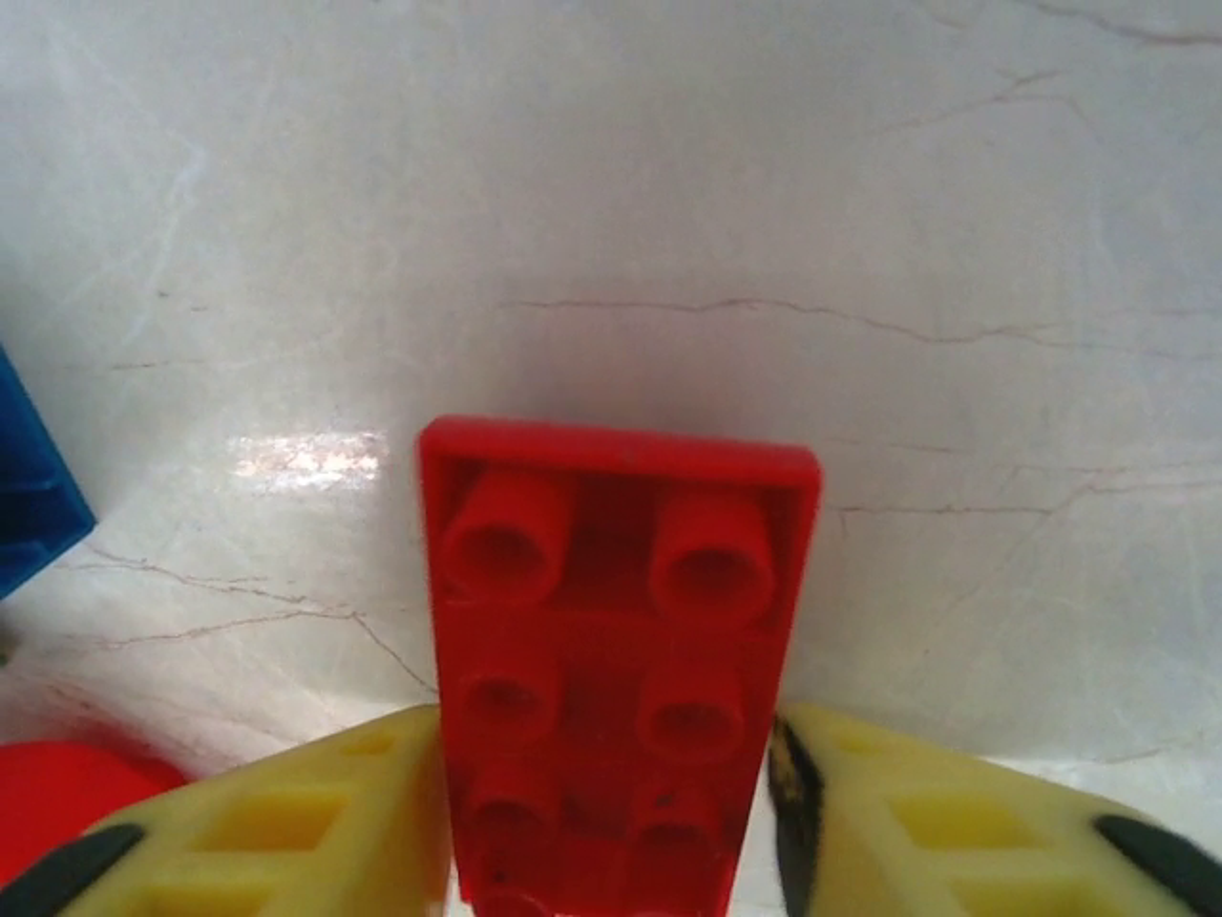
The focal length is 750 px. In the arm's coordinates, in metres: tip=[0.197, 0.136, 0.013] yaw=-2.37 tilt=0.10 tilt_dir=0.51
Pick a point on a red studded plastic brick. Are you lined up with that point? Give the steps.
Red studded plastic brick: pixel (615, 612)
Spot straight below the gripper: (614, 744)
Offset right in the picture: about 0.002 m
Offset up in the picture: about 0.029 m
Picture right, in the arm's axes = (cos(yaw), sin(yaw)) = (cos(-2.37), sin(-2.37)) = (-0.717, -0.697)
Picture up, in the arm's axes = (-sin(yaw), cos(yaw)) = (0.697, -0.717)
Move = offset right * picture right + offset up * picture up = 0.002 * (-0.717, -0.697) + 0.029 * (0.697, -0.717) = (0.019, -0.022) m
Goal = tip + move = (0.197, 0.136) + (0.019, -0.022) = (0.216, 0.114) m
Length of the move = sqrt(0.019^2 + (-0.022)^2) = 0.029 m
Lined up (within 0.02 m)? 0.029 >= 0.02, so no
